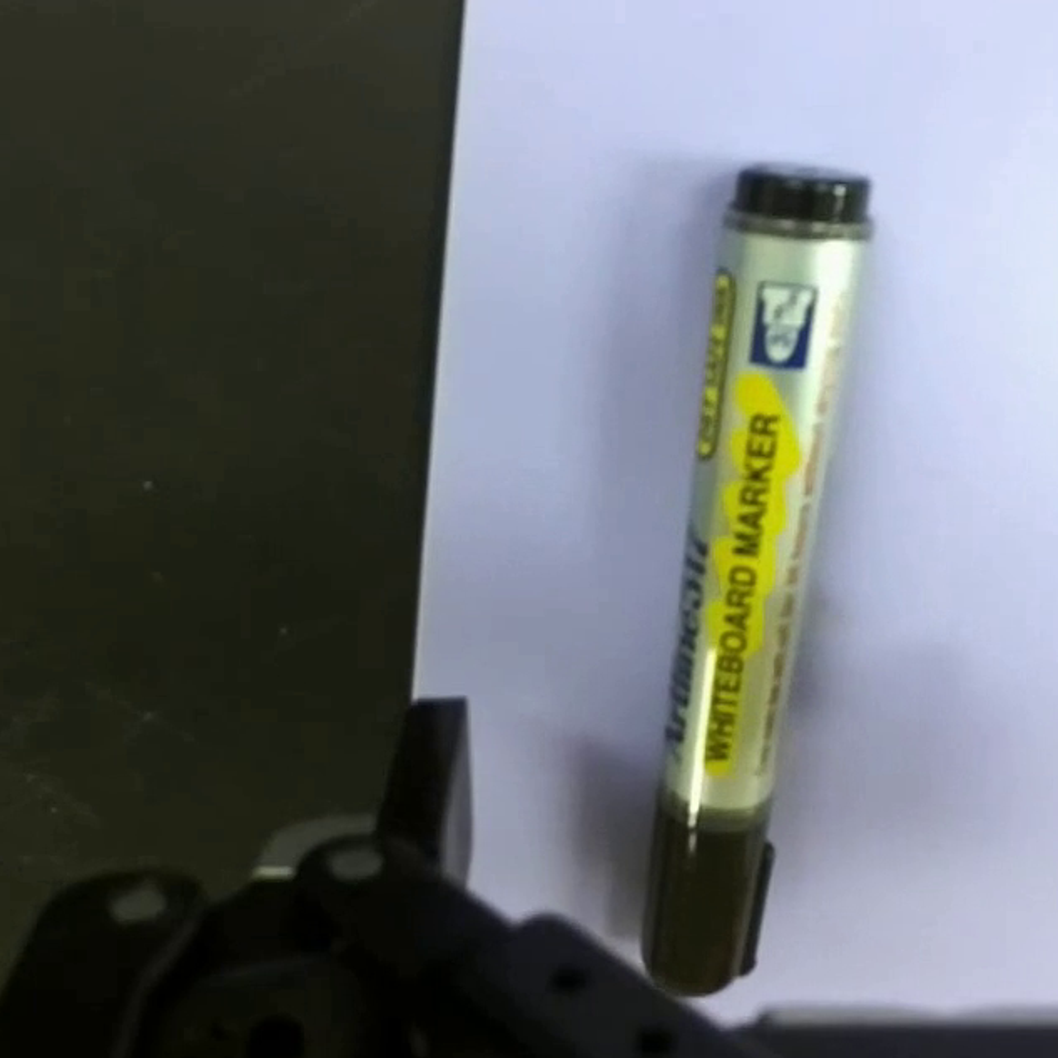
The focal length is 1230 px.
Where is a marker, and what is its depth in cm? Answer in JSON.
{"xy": [798, 214], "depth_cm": 15.1}
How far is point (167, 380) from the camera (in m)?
0.170
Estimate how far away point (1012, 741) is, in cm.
20.3
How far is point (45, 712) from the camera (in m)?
0.191
